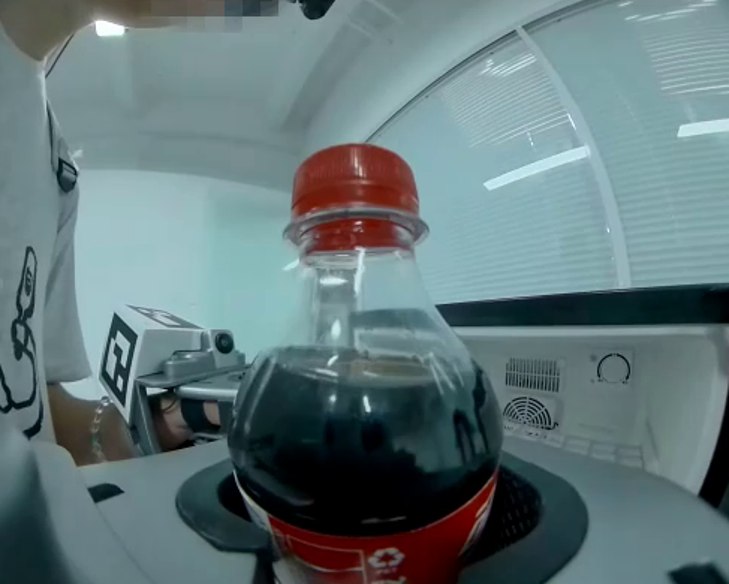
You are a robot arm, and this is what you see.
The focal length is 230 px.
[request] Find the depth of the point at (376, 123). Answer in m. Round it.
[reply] around 1.19 m
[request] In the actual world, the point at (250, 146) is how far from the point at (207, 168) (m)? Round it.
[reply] around 0.47 m
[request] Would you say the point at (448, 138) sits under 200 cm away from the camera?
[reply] yes
